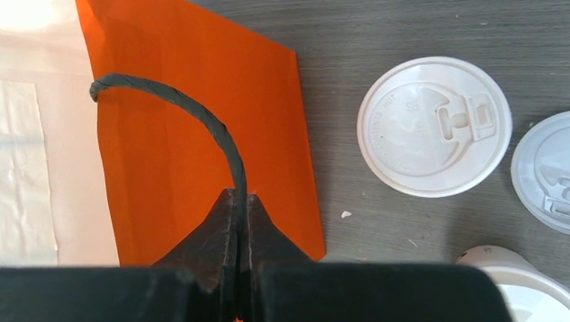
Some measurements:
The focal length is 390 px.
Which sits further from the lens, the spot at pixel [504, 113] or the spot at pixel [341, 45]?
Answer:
spot at pixel [341, 45]
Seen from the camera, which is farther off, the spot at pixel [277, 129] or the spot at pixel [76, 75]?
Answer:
spot at pixel [277, 129]
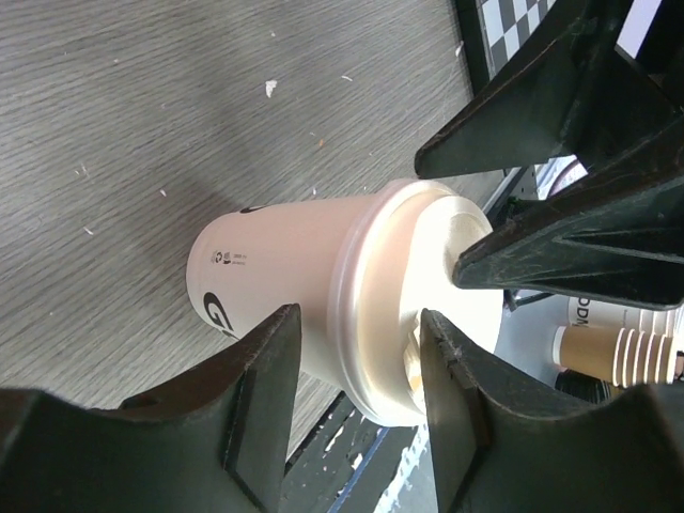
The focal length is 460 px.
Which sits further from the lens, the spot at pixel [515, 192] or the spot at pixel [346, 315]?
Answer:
spot at pixel [515, 192]
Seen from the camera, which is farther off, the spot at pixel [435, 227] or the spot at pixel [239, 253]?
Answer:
spot at pixel [239, 253]
